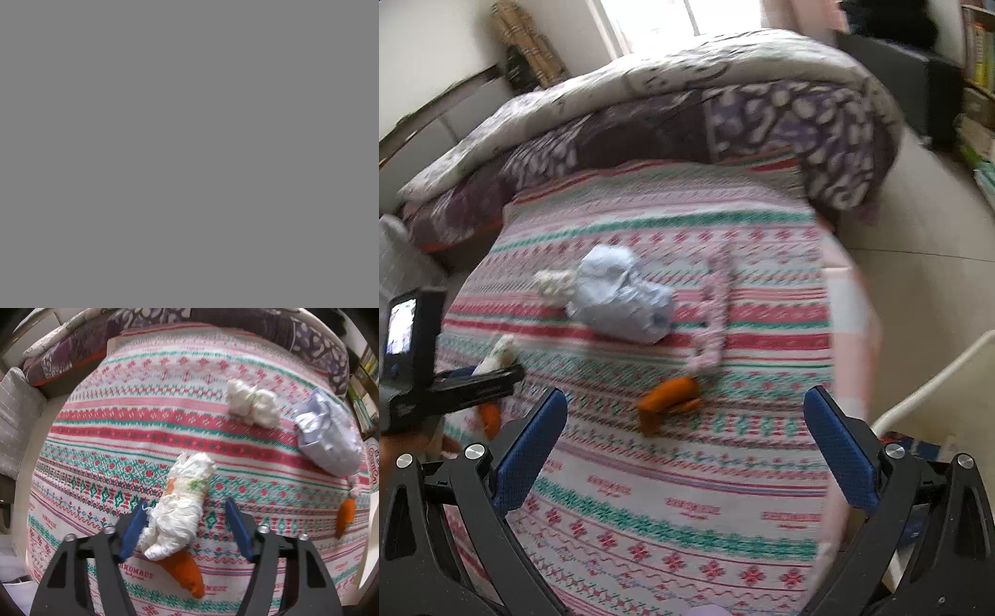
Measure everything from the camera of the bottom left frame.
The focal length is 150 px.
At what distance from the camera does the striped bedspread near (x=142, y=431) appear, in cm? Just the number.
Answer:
14.9
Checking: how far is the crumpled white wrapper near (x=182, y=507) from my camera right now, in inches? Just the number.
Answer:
3.7
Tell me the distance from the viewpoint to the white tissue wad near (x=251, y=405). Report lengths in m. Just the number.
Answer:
0.121
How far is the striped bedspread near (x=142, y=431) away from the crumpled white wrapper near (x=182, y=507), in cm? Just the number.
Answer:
9.5
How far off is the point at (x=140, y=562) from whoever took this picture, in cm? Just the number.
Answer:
11.0
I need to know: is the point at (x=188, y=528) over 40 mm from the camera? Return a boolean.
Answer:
True
